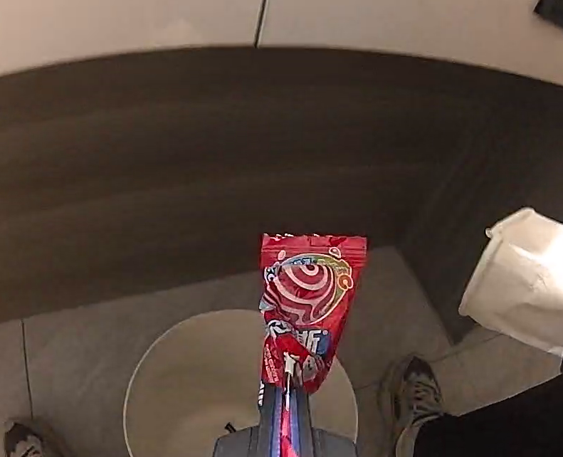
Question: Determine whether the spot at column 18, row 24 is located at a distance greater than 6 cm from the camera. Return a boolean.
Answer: true

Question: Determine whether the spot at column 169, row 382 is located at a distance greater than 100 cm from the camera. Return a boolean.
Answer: false

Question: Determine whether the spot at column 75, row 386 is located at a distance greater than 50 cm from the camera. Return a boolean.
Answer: true

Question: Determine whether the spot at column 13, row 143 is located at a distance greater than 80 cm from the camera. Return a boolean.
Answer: false

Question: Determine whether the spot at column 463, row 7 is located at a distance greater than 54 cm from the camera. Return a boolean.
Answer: false

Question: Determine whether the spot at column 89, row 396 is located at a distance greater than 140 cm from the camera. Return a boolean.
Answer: false

